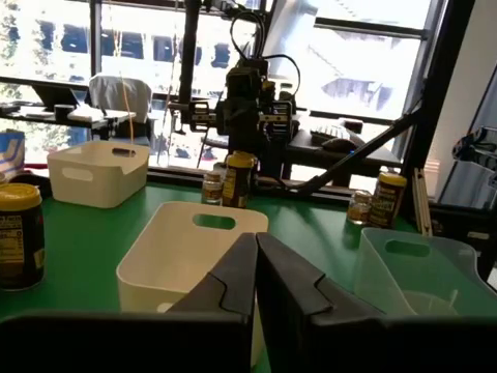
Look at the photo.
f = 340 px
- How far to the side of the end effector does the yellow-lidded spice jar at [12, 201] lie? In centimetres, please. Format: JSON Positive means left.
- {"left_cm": 22.2}
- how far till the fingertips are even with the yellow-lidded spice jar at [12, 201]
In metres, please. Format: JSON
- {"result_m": 0.211}
